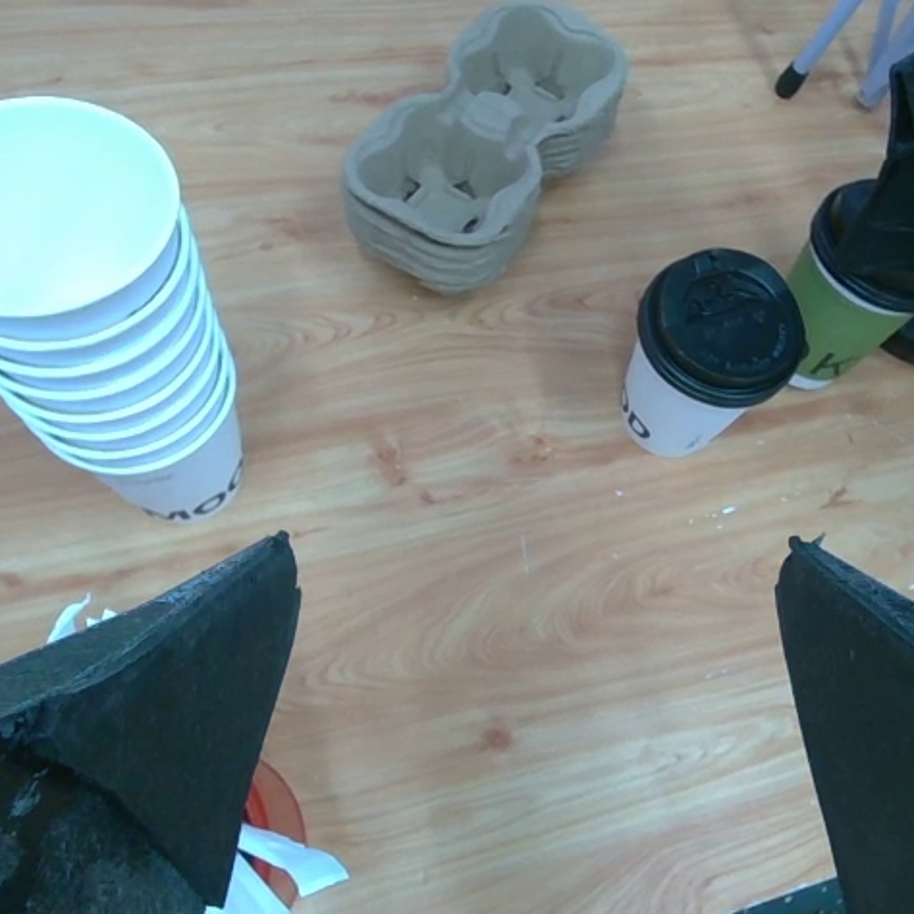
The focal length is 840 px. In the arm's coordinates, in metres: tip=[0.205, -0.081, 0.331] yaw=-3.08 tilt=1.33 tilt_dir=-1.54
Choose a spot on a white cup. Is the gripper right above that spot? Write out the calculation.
White cup: at (27, 195)
Going straight down, the gripper lands at: (453, 749)
Gap right in the image ≈ -0.159 m
Gap up in the image ≈ 0.147 m
Image right, in the arm's axes = (cos(yaw), sin(yaw)) = (cos(-3.08), sin(-3.08)) = (-0.998, -0.062)
Image up, in the arm's axes = (-sin(yaw), cos(yaw)) = (0.062, -0.998)
Move = gap right × image right + gap up × image up = -0.159 × (-0.998, -0.062) + 0.147 × (0.062, -0.998) = (0.168, -0.137) m
Goal = tip + move = (0.205, -0.081) + (0.168, -0.137) = (0.373, -0.218) m
Length of the move = √(0.168² + (-0.137)²) = 0.217 m
Lined up (within 0.02 m)? 0.217 ≥ 0.02, so no
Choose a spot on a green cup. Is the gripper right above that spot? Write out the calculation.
Green cup: at (857, 315)
Going straight down, the gripper lands at: (453, 749)
Gap right in the image ≈ 0.209 m
Gap up in the image ≈ 0.225 m
Image right, in the arm's axes = (cos(yaw), sin(yaw)) = (cos(-3.08), sin(-3.08)) = (-0.998, -0.062)
Image up, in the arm's axes = (-sin(yaw), cos(yaw)) = (0.062, -0.998)
Move = gap right × image right + gap up × image up = 0.209 × (-0.998, -0.062) + 0.225 × (0.062, -0.998) = (-0.195, -0.238) m
Goal = tip + move = (0.205, -0.081) + (-0.195, -0.238) = (0.010, -0.319) m
Length of the move = √((-0.195)² + (-0.238)²) = 0.308 m
Lined up (within 0.02 m)? 0.308 ≥ 0.02, so no
